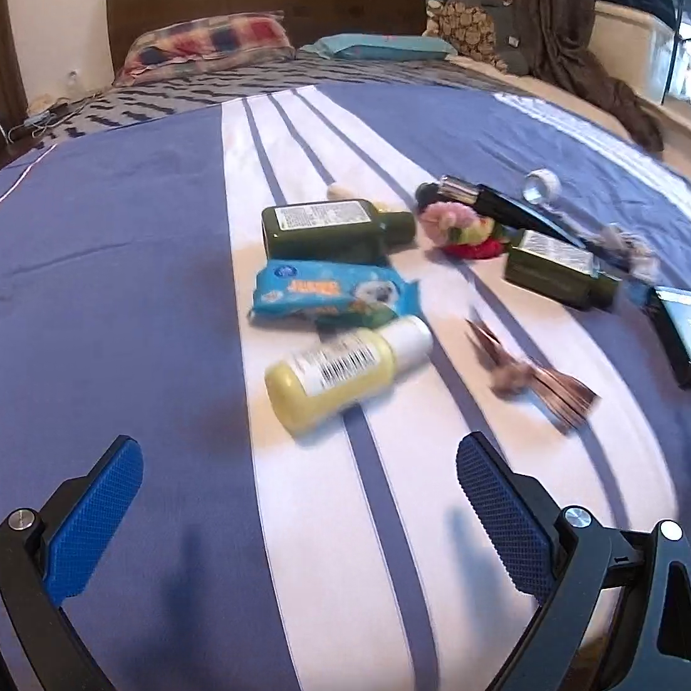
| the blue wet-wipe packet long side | 9 centimeters. |
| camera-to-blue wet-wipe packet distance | 21 centimeters. |
